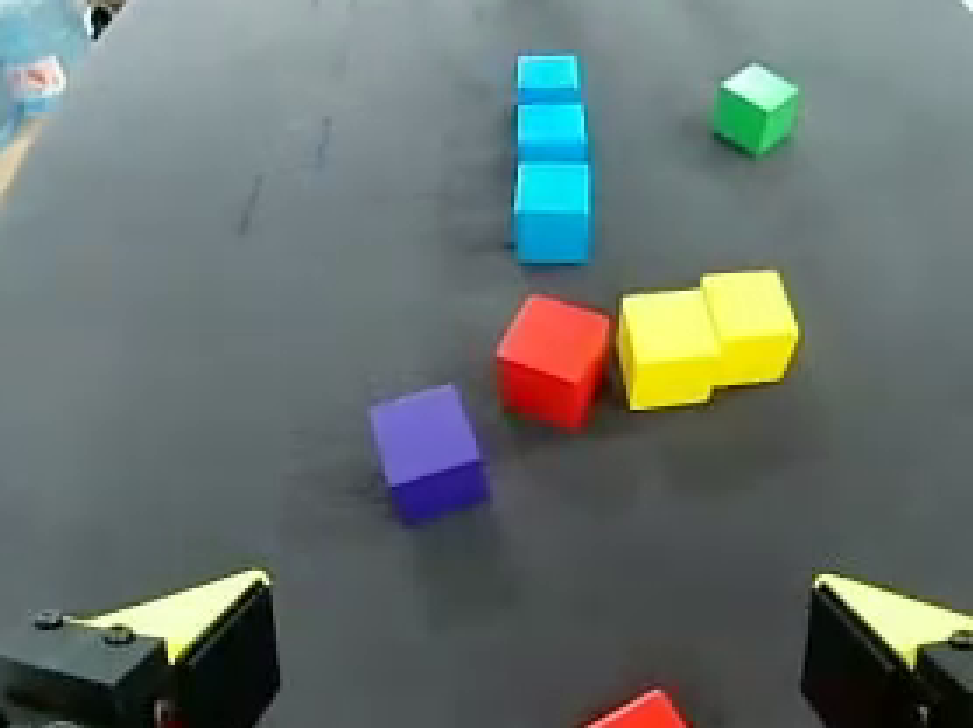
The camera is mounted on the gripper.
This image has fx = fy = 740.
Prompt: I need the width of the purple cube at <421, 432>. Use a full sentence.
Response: The physical width of the purple cube at <421, 432> comes out to 1.2 inches.

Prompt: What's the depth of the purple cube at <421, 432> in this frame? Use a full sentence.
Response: Looking through the camera, the purple cube at <421, 432> is about 9.0 inches away.

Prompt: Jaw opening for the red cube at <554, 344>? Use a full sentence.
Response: The span of the red cube at <554, 344> from edge to edge is 1.4 inches.

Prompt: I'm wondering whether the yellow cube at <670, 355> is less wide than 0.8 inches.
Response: No.

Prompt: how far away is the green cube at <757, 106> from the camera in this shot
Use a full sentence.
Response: The camera sees the green cube at <757, 106> at a depth of 13.2 inches.

